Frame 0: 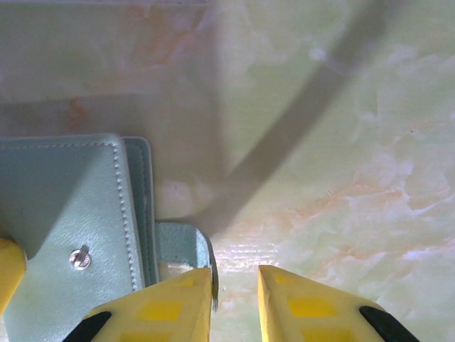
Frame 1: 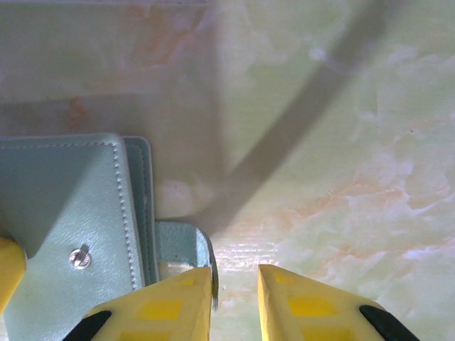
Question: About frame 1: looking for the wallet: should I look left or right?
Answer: left

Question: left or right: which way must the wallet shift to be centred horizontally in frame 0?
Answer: right

